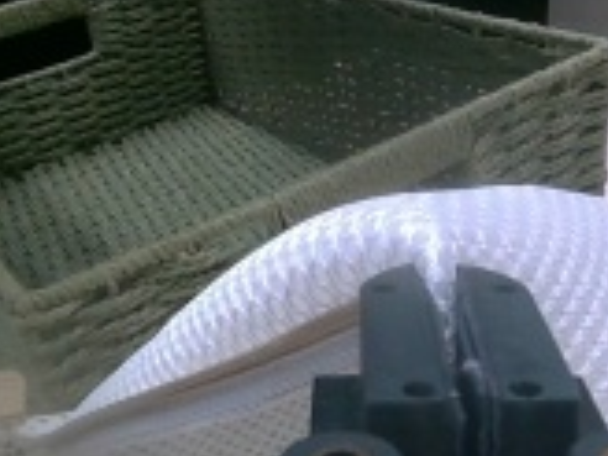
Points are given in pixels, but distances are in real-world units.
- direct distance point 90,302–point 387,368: 17 cm
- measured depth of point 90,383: 25 cm
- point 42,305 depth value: 23 cm
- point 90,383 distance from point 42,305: 3 cm
